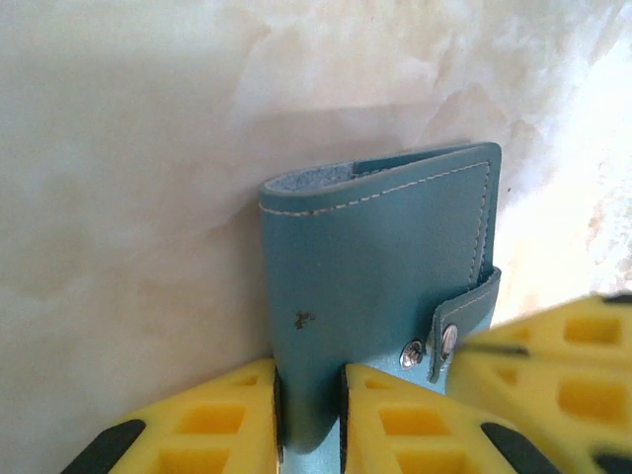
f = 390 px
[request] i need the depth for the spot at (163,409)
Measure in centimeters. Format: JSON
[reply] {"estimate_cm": 6.8}
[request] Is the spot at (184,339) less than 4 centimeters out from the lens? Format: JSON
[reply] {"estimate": false}
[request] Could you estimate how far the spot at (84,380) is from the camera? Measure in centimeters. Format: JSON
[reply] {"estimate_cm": 6.8}
